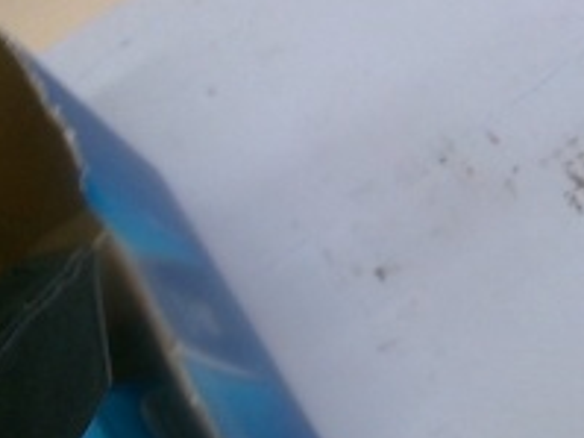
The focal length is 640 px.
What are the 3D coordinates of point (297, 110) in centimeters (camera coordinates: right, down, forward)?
(0.4, -6.6, 39.5)

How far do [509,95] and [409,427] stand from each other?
7.90 inches

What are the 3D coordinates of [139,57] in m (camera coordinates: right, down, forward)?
(-0.098, -0.103, 0.420)

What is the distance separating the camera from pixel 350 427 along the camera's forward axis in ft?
1.141

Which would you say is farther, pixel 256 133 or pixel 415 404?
pixel 256 133

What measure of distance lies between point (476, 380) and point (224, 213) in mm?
175

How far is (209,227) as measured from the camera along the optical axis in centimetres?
38.6

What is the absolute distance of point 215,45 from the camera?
41.3 cm

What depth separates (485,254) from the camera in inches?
14.07

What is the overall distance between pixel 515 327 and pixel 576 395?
1.88 inches

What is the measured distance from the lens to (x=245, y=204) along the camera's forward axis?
38.7 centimetres

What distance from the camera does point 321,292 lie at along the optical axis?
1.205ft

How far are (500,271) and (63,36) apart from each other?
318mm

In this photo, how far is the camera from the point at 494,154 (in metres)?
0.369

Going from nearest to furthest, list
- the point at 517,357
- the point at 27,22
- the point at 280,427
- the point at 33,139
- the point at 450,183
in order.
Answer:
1. the point at 280,427
2. the point at 33,139
3. the point at 517,357
4. the point at 450,183
5. the point at 27,22

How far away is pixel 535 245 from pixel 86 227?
0.865 feet

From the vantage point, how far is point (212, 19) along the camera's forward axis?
418 millimetres

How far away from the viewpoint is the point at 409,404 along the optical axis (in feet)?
1.134

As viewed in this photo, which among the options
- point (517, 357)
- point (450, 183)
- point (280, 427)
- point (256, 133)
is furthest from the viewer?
point (256, 133)

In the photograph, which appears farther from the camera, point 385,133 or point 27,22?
point 27,22

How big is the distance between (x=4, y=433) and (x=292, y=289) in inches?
11.84

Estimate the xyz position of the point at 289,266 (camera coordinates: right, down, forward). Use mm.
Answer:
(-1, 28, 374)

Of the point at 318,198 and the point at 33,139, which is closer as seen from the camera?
the point at 33,139
